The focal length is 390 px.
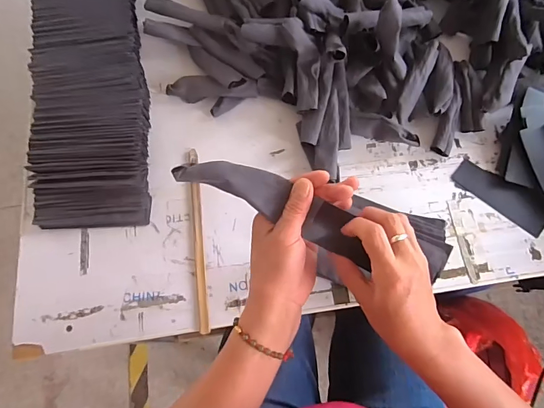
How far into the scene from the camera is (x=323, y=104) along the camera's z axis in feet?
1.940

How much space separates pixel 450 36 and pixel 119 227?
25.96 inches

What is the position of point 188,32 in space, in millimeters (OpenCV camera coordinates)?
(-140, -288, 664)

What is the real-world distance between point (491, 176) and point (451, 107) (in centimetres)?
12.3

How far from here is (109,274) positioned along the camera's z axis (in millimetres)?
556

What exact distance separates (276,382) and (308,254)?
0.254 meters

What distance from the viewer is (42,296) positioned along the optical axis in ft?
1.793

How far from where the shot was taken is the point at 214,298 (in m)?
0.537

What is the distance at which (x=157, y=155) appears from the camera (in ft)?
2.020

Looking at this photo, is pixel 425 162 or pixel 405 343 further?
pixel 425 162

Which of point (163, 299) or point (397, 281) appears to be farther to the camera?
point (163, 299)

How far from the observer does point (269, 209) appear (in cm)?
37.4

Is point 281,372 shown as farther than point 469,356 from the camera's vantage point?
Yes

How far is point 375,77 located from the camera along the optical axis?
614 mm

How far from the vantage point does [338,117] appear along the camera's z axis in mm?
592

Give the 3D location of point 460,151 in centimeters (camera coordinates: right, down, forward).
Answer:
(30.0, -8.4, 60.5)

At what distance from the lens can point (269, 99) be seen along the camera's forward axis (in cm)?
63.5

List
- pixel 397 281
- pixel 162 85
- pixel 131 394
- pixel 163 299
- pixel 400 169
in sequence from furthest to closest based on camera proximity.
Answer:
pixel 131 394, pixel 162 85, pixel 400 169, pixel 163 299, pixel 397 281

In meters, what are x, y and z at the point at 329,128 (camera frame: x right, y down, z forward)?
(0.087, -0.114, 0.586)

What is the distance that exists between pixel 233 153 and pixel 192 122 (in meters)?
0.087

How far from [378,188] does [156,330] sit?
0.374 meters

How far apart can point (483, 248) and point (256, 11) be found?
51.0 centimetres

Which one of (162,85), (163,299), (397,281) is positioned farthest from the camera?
(162,85)
